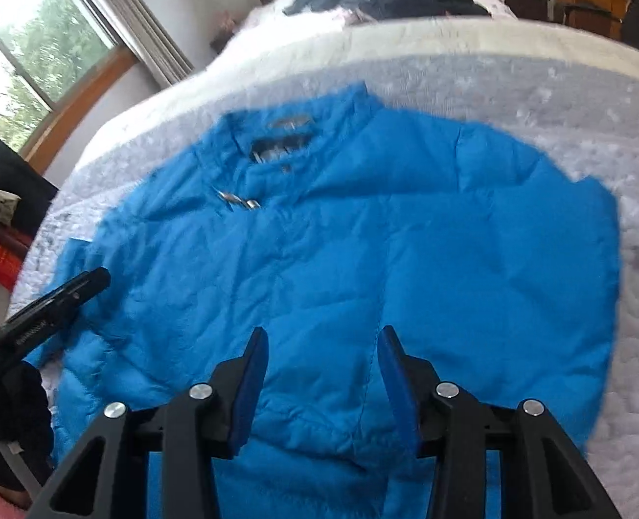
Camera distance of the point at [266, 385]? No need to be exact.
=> Around 15 centimetres.
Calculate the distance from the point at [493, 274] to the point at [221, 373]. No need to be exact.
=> The distance is about 12 centimetres.
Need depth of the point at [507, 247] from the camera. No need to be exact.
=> About 13 centimetres from the camera.
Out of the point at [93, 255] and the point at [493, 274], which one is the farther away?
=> It would be the point at [93, 255].
